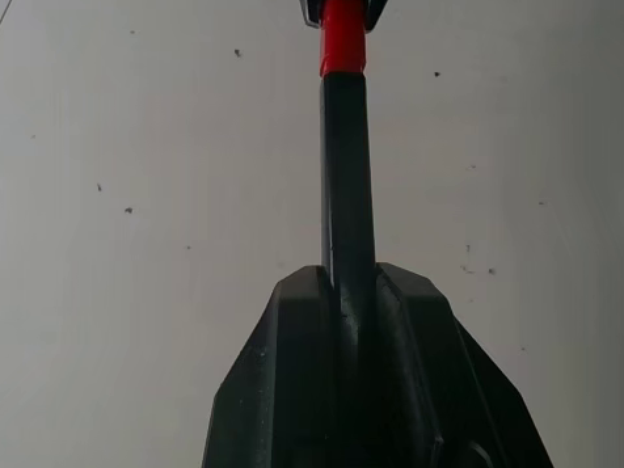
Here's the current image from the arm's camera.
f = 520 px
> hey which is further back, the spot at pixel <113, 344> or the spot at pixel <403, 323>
The spot at pixel <113, 344>
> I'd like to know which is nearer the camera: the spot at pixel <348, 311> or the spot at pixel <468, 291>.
The spot at pixel <348, 311>
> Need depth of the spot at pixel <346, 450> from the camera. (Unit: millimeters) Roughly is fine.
76 millimetres
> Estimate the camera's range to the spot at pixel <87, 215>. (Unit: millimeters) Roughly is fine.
215 millimetres
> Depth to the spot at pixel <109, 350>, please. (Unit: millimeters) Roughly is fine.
184 millimetres
